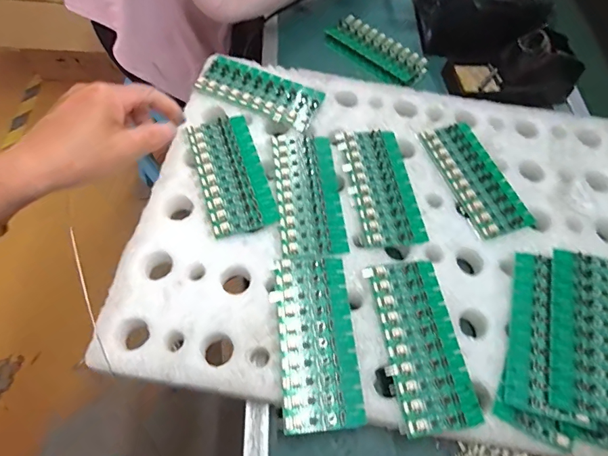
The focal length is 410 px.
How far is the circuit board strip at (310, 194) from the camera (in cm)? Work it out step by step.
Opposite edges: (297, 132), (310, 256)
True size ≈ 12.3 cm
Size in the image = sqrt((310 - 297)^2 + (256 - 132)^2) = 125 px
Depth = focal length * true size / size in the image = 410 * 12.3 / 125 = 40.3 cm
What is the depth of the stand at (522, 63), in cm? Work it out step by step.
Opposite edges: (450, 94), (571, 48)
True size ≈ 16.5 cm
Size in the image = sqrt((571 - 450)^2 + (94 - 48)^2) = 129 px
Depth = focal length * true size / size in the image = 410 * 16.5 / 129 = 52.4 cm
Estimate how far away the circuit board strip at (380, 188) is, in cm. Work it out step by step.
Opposite edges: (363, 132), (395, 247)
True size ≈ 12.1 cm
Size in the image = sqrt((395 - 363)^2 + (247 - 132)^2) = 119 px
Depth = focal length * true size / size in the image = 410 * 12.1 / 119 = 41.7 cm
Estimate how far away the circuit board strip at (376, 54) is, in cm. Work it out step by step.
Opposite edges: (330, 26), (419, 80)
True size ≈ 14.2 cm
Size in the image = sqrt((419 - 330)^2 + (80 - 26)^2) = 104 px
Depth = focal length * true size / size in the image = 410 * 14.2 / 104 = 56.0 cm
